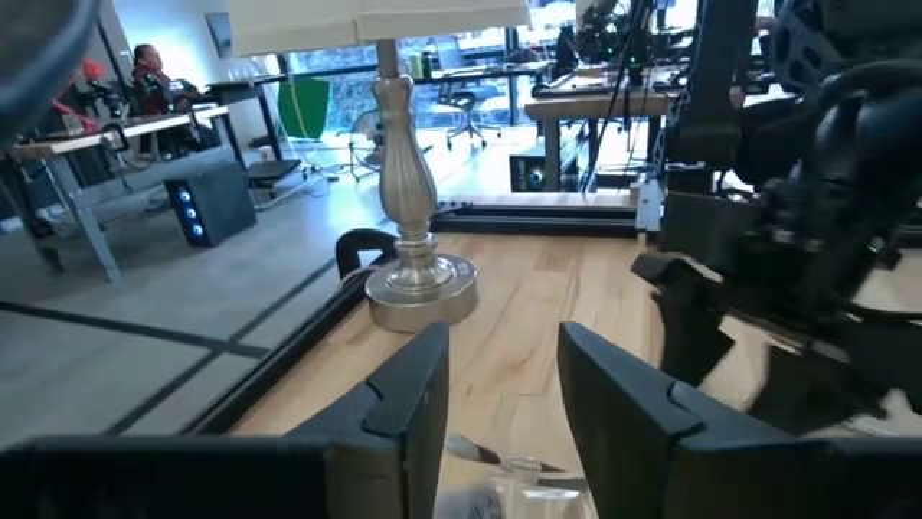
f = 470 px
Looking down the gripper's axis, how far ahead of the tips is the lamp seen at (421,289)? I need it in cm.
35.8
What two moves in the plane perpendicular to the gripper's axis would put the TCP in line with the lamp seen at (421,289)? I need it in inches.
2.2 to the left / 5.4 down
